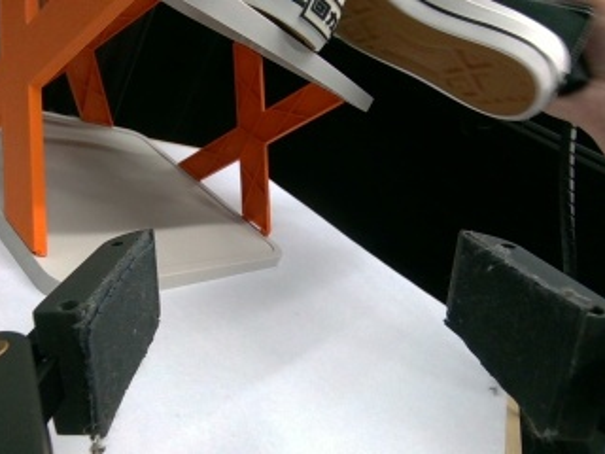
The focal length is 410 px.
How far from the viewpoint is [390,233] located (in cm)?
142.9

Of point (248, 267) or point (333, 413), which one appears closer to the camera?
point (333, 413)

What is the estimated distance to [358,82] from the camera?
1.44 meters

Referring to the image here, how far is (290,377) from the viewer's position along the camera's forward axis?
25.9 cm

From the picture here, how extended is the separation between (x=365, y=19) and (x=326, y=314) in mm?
239

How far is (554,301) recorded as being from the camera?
0.245 feet

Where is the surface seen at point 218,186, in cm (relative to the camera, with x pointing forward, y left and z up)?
(52.3, 11.0, 5.3)

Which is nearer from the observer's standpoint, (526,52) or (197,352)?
(197,352)

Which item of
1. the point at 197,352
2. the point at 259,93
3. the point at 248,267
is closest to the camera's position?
the point at 197,352

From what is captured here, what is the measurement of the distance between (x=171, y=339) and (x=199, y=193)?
0.23m

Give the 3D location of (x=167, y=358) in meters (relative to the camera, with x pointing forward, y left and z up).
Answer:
(0.215, 0.073, -0.071)

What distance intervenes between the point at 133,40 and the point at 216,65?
341 mm

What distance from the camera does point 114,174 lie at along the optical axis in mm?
360

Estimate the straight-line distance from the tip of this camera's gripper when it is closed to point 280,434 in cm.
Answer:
14.2

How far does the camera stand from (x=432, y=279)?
1381 millimetres

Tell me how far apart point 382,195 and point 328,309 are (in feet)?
3.60

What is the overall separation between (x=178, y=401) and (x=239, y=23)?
0.600 feet

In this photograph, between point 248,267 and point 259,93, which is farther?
point 259,93

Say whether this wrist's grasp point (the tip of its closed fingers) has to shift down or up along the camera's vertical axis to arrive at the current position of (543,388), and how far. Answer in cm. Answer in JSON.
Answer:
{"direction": "down", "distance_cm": 2.3}

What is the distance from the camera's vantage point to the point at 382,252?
144.3 centimetres

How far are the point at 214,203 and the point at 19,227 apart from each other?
0.748ft

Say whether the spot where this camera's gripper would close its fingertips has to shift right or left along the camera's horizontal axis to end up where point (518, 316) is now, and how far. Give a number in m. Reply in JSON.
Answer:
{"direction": "right", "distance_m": 0.041}

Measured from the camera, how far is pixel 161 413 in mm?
183

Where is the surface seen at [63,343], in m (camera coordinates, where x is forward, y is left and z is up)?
(0.061, 0.037, -0.018)

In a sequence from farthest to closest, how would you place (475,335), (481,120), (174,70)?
(174,70) → (481,120) → (475,335)

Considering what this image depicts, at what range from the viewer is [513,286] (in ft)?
0.28

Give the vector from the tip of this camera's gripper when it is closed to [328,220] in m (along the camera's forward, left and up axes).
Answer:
(1.410, -0.089, 0.031)
